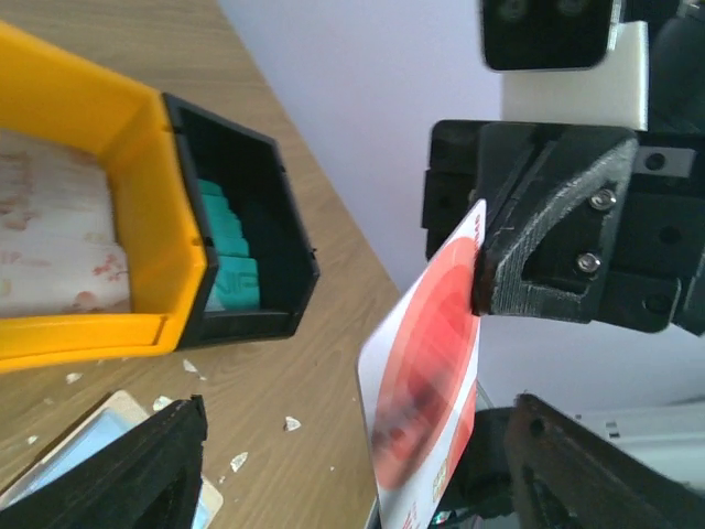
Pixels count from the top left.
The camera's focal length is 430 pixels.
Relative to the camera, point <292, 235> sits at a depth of 38.3 cm.
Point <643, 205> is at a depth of 14.9 cm.
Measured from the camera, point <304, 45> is 63.2 cm away.
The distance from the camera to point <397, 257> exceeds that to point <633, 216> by 56.0 cm.
